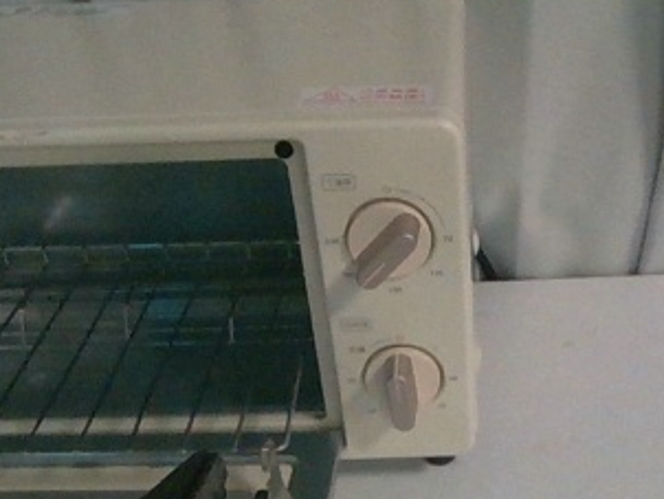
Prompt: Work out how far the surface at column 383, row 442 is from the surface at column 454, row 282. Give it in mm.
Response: 97 millimeters

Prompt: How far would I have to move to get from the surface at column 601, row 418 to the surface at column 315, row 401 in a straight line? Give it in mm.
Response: 165 millimeters

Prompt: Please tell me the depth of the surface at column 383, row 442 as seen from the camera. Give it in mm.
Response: 419 millimeters

